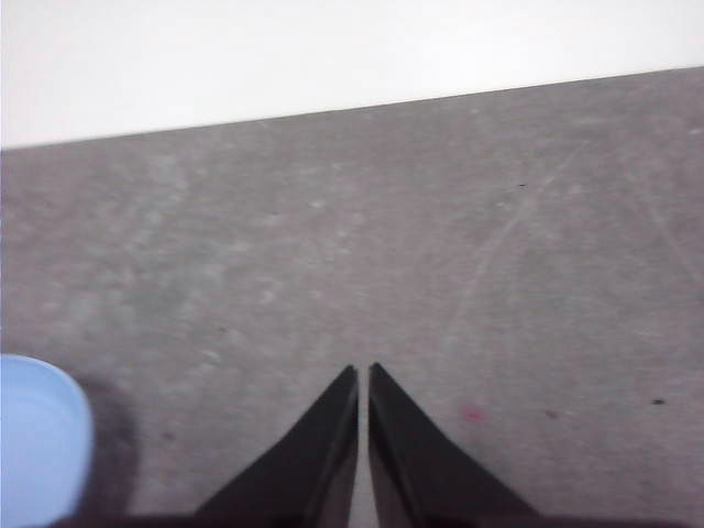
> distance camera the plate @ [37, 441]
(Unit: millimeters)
265 mm
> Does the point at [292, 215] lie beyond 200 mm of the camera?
yes
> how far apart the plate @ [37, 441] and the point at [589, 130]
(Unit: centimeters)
55.6 cm
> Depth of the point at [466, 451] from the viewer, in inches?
9.4 in
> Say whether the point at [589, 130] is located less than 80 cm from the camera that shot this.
yes
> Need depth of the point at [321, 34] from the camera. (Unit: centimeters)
63.6 cm
